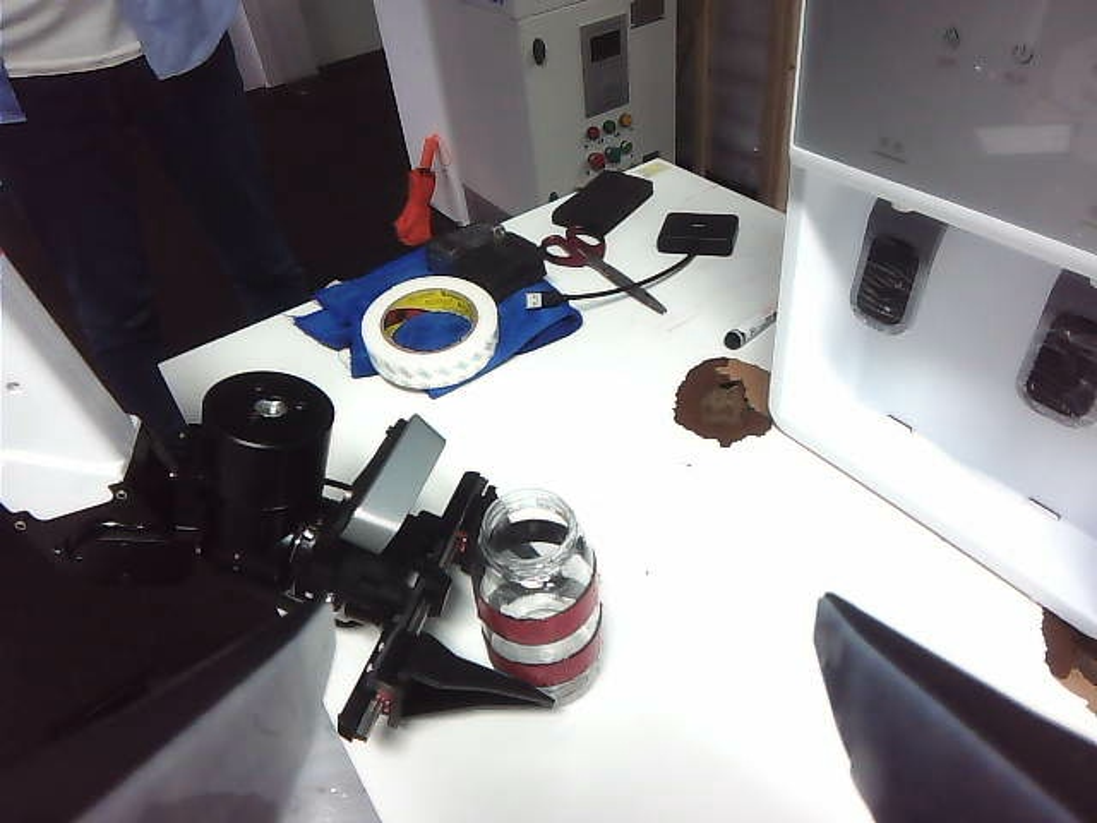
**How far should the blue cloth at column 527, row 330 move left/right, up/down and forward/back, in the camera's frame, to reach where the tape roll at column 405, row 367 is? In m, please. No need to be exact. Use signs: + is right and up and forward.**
(-0.10, -0.04, -0.04)

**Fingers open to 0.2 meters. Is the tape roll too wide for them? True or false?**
false

